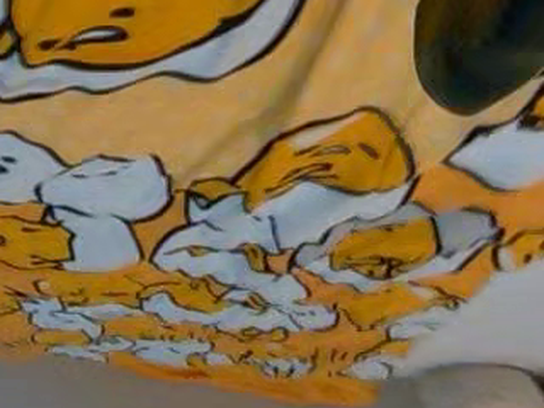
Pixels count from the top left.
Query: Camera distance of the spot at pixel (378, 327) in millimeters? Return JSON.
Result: {"answer_mm": 905}
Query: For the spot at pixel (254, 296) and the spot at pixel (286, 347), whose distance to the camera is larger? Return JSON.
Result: {"answer": "spot at pixel (286, 347)"}
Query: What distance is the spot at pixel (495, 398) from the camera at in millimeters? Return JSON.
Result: {"answer_mm": 1129}
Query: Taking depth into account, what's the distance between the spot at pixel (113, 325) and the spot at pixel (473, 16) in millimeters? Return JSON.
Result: {"answer_mm": 937}
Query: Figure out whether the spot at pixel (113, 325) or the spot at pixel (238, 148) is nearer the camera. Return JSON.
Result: {"answer": "spot at pixel (238, 148)"}
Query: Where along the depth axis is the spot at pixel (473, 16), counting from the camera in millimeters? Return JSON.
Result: {"answer_mm": 78}
